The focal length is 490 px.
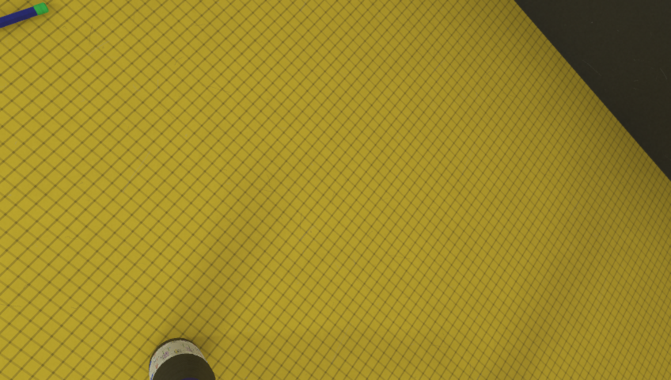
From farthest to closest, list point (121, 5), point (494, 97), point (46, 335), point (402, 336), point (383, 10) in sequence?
point (494, 97)
point (383, 10)
point (402, 336)
point (121, 5)
point (46, 335)

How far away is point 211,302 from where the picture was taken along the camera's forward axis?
1.619 ft

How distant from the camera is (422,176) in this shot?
60.2cm

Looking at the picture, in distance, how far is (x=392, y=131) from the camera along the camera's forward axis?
59.3 centimetres

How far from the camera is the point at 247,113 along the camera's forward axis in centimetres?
52.9

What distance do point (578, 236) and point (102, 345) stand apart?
605mm

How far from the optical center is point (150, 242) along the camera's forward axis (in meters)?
0.48

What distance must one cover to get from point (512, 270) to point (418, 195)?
16.5cm

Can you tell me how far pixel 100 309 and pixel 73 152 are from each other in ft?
0.49

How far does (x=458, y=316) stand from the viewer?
598 millimetres

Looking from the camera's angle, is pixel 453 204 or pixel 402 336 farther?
pixel 453 204

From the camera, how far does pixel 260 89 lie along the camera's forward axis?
0.54m

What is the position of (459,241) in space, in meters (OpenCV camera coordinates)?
(0.154, 0.063, 0.611)

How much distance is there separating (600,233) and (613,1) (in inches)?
12.19

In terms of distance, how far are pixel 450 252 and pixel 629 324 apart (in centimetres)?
31.6

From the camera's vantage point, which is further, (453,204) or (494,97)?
(494,97)

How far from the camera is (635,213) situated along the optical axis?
73.3cm

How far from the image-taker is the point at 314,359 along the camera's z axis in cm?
52.6

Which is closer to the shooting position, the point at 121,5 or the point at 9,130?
the point at 9,130

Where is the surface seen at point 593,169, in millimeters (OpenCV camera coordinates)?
(373, -30, 711)

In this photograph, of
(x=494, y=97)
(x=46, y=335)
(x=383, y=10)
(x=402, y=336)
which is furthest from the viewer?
(x=494, y=97)

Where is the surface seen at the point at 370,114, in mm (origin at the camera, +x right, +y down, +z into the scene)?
(42, -90, 585)

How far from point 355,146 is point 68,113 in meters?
0.30
